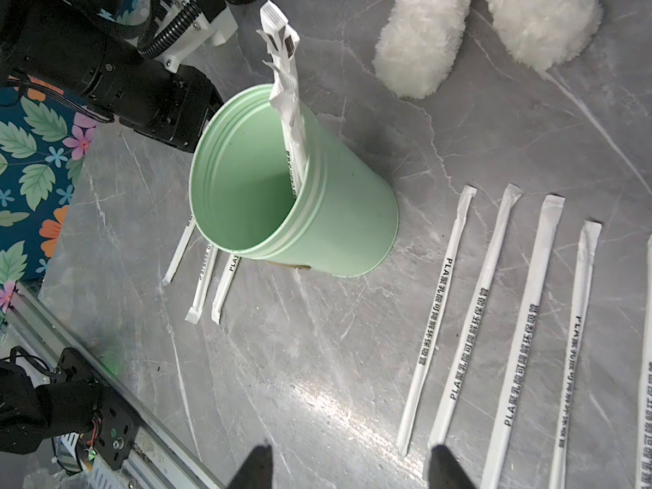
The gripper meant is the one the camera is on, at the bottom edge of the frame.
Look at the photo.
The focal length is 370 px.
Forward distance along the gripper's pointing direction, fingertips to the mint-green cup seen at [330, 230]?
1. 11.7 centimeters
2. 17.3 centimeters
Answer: 2
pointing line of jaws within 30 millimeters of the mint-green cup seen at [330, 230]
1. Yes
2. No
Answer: 1
